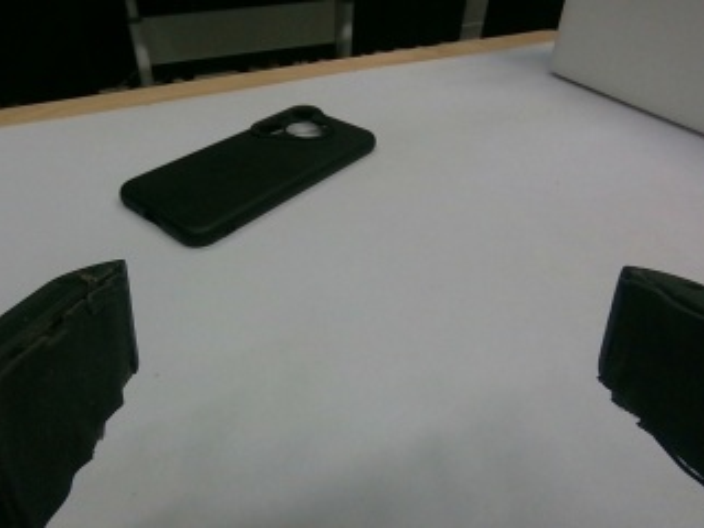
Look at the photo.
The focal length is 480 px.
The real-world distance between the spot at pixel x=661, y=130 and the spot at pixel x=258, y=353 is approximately 37 cm.
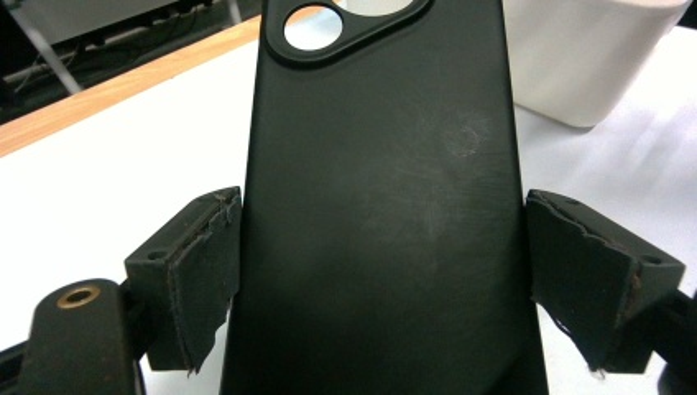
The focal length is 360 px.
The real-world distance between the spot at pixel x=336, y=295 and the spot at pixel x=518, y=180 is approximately 5 cm.
